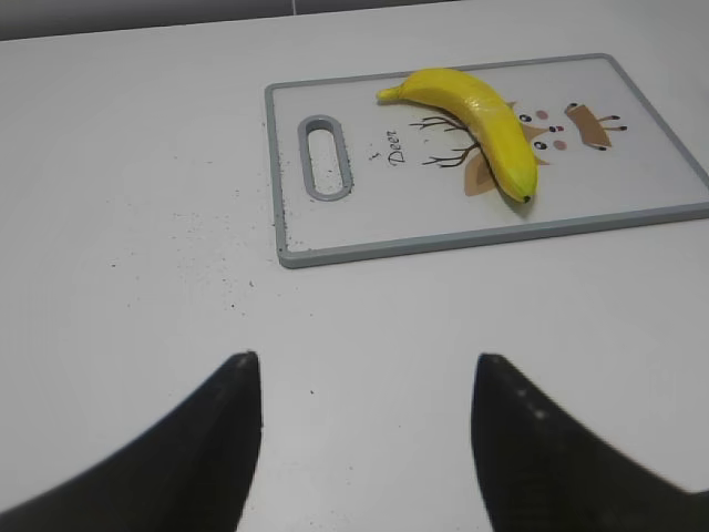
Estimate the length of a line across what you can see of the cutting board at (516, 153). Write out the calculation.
Real span ≈ 35.5 cm
Edges: (271, 177), (678, 138)
Span in the image = √((678 - 271)² + (177 - 138)²) = 409 px
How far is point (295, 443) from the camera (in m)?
0.329
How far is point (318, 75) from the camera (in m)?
0.566
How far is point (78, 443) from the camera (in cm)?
33.3
